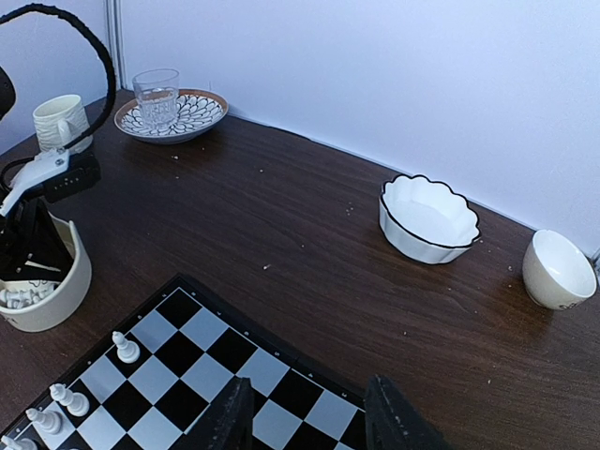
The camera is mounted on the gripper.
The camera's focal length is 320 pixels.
<question>How far do the fingertips need to slide left or right to match up with the scalloped white bowl at pixel <427, 220>?
a) right 16.8 cm b) left 16.8 cm</question>
<answer>a</answer>
<question>Which way is the cream bowl at pixel <545, 269> from the fingertips, left or right, and how far?
a) left 27.9 cm b) right 27.9 cm</question>
<answer>b</answer>
<question>Quick one: fingertip distance to the board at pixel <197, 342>?
a) 18.2 cm b) 29.0 cm</question>
<answer>a</answer>
